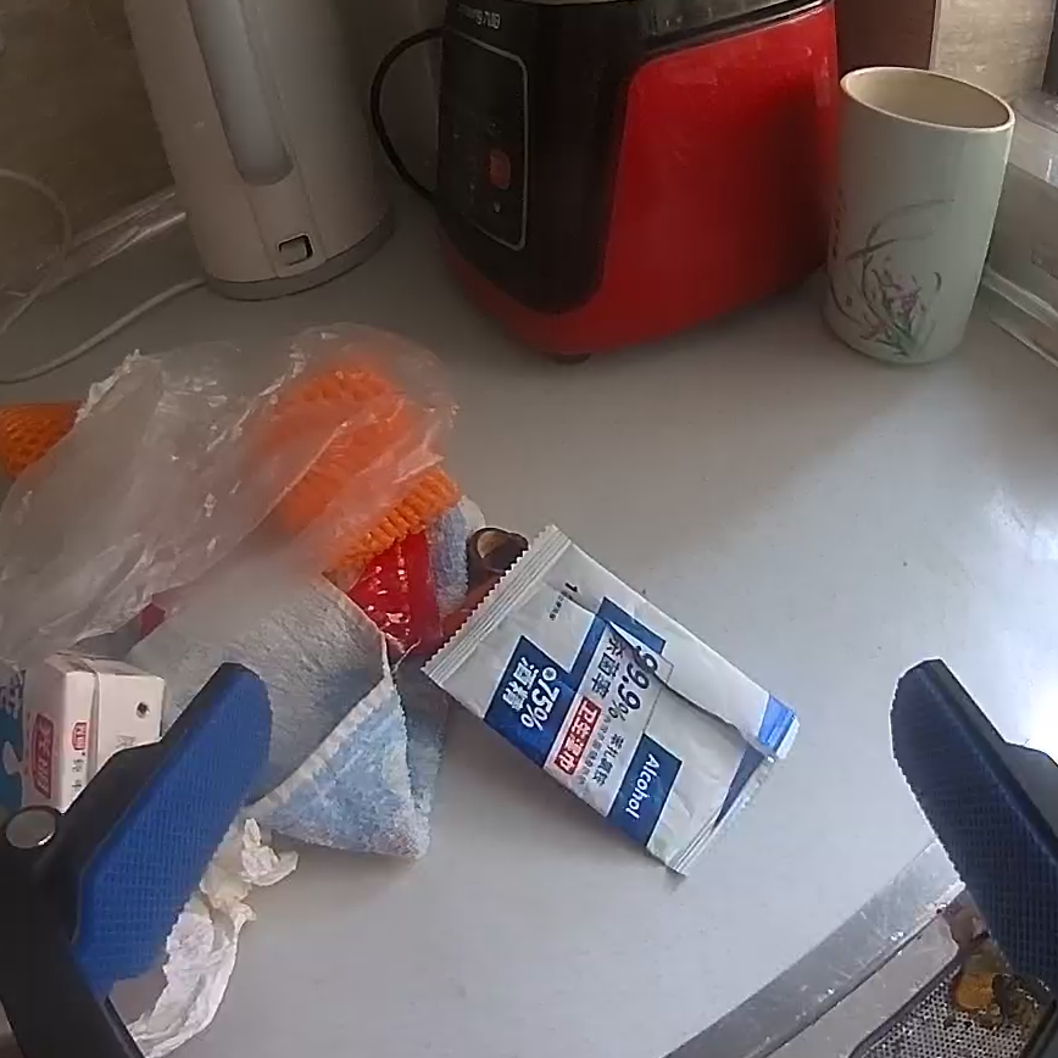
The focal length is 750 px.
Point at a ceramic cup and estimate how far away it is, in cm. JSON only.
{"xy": [923, 143], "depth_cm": 27.6}
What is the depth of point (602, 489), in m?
0.33
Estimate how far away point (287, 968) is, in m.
0.20
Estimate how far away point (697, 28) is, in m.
0.28
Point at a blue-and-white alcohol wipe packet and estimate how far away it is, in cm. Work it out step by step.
Pixel: (605, 692)
Edges: (553, 777), (674, 620)
Size in the image = √((674 - 553)² + (777 - 620)²) = 198 px
Actual size ≈ 6.6 cm
Depth = focal length × actual size / size in the image = 750 × 6.6 / 198 = 25.0 cm
